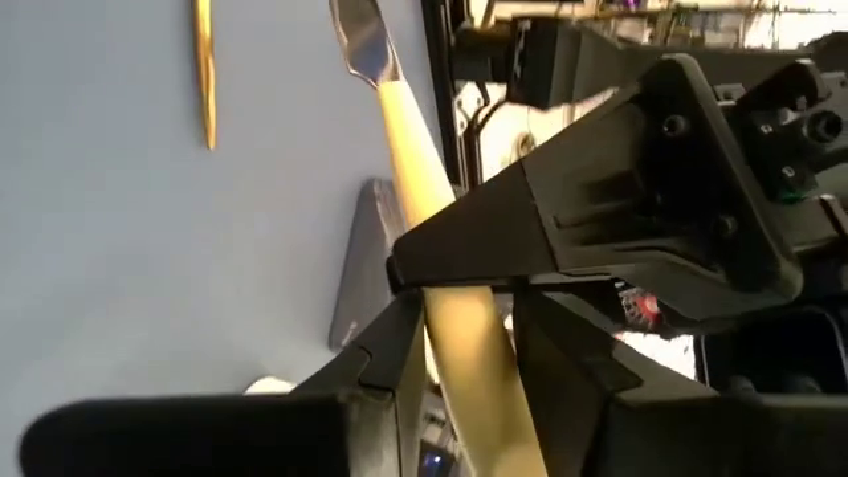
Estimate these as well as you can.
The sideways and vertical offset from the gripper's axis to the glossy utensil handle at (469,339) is zero millimetres to the right and one millimetre down.
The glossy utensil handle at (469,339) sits ninety-nine millimetres from the camera.
